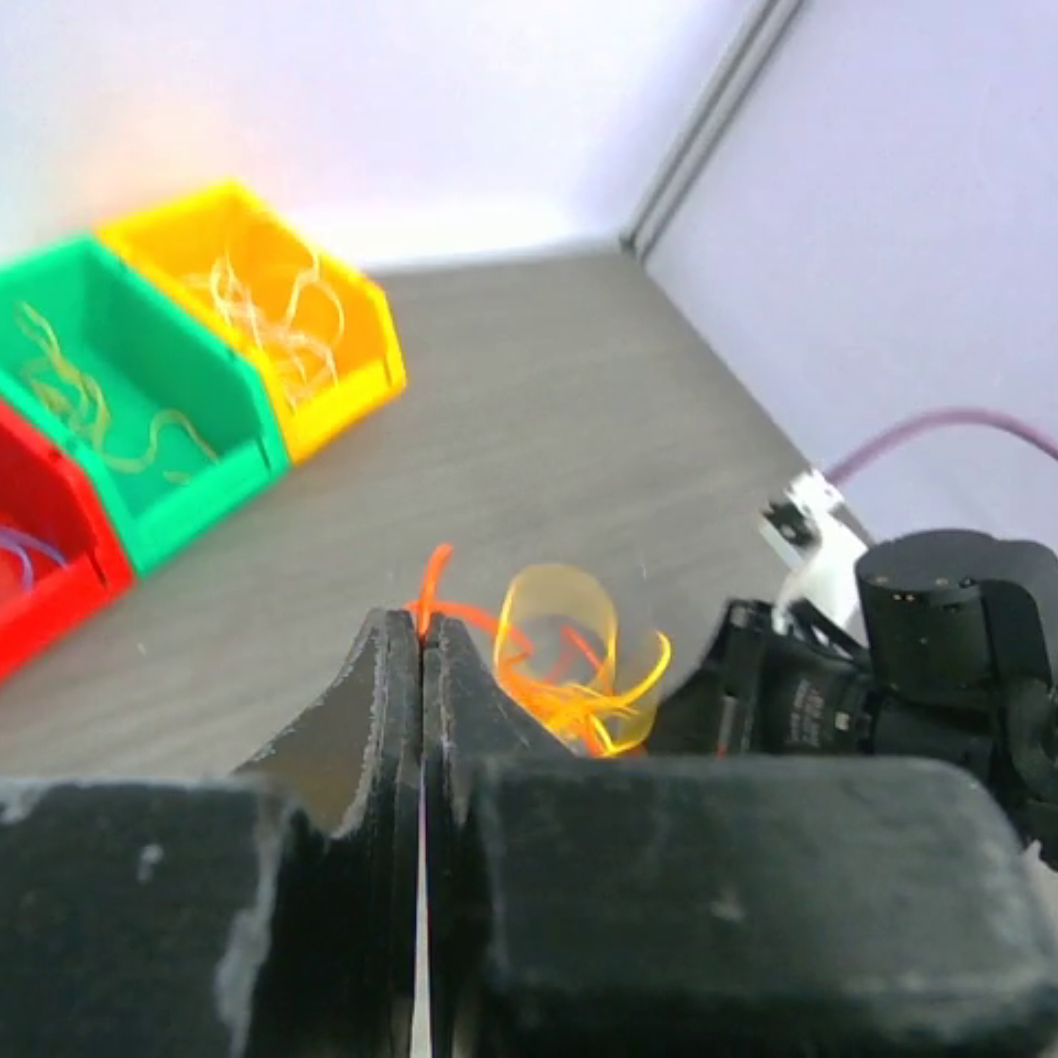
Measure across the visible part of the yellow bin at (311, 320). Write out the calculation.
Actual size ≈ 18.3 cm
Edges: (183, 198), (368, 411)
Size in the image = √((368 − 183)² + (411 − 198)²) = 282 px
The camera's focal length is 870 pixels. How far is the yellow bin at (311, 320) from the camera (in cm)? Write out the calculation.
Distance from the camera = focal length × actual size ÷ size in the image = 870 × 18.3 ÷ 282 = 56.5 cm
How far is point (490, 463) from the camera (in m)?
0.623
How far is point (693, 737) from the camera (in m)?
0.452
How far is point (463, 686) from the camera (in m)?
0.107
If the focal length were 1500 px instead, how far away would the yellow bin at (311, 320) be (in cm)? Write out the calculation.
Distance from the camera = focal length × actual size ÷ size in the image = 1500 × 18.3 ÷ 282 = 97.3 cm
